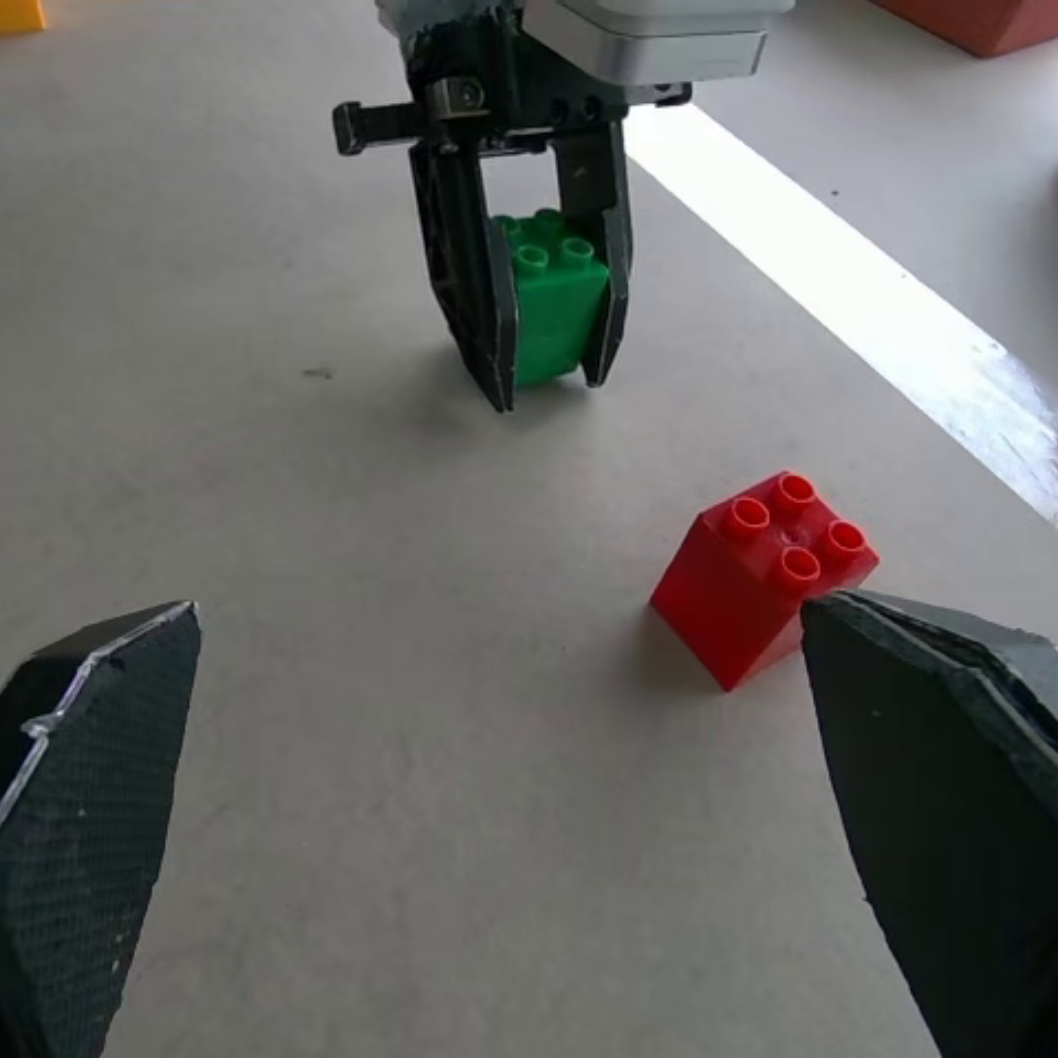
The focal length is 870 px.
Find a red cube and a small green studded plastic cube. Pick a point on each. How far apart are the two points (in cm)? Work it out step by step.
Red cube: pixel (768, 549), depth ≈ 18.6 cm
Small green studded plastic cube: pixel (563, 285), depth ≈ 22.9 cm
Gap across the image ≈ 7.8 cm
Depth gap = 22.9 - 18.6 = 4.3 cm
Distance = sqrt(gap across the image^2 + depth gap^2) = sqrt(7.8^2 + 4.3^2) = 8.9 cm
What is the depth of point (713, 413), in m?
0.262
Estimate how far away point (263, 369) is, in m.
0.252
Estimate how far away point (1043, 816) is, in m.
0.061
